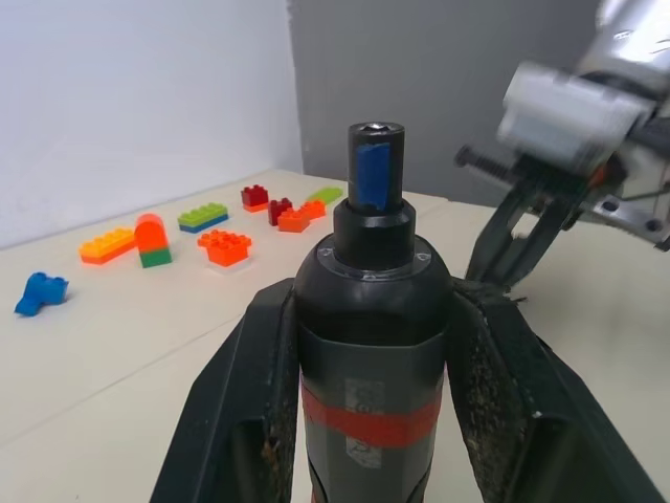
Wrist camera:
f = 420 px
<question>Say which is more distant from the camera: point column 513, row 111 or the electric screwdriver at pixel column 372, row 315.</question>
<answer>point column 513, row 111</answer>
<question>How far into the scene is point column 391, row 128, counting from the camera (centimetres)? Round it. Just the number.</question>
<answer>7</answer>
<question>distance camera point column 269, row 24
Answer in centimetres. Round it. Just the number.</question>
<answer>77</answer>
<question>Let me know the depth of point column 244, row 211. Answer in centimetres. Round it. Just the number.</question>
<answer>61</answer>
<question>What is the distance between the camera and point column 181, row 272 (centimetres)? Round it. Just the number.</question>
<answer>43</answer>
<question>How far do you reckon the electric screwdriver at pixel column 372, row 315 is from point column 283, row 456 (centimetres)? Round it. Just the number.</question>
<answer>3</answer>
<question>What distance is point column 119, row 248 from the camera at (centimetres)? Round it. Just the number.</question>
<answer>48</answer>
